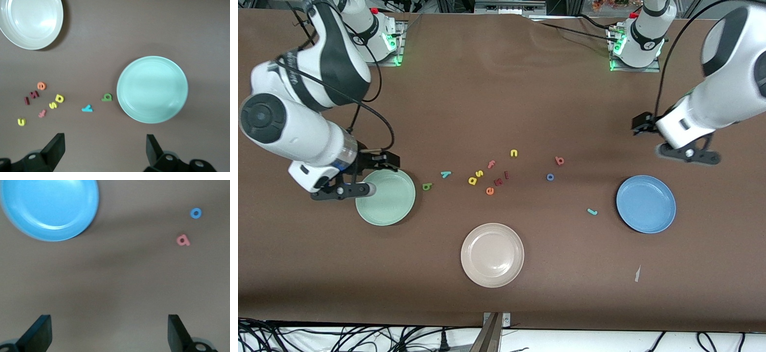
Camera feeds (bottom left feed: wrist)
The vertical component of the blue plate near (48,192)'s offset from the gripper axis, in the wrist image, is 15 centimeters up.
The TCP must translate sideways to align with the blue plate near (48,192), by 15 centimeters left.
The axial distance from the jaws to the blue plate near (48,192) is 27 centimeters.
